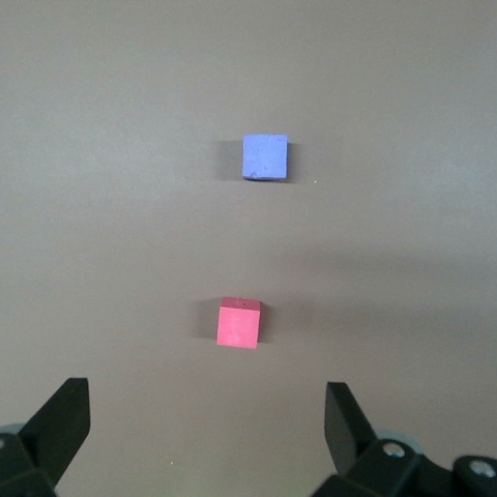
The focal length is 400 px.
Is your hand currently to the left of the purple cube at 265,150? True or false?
true
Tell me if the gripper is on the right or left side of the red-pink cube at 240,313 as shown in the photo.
left
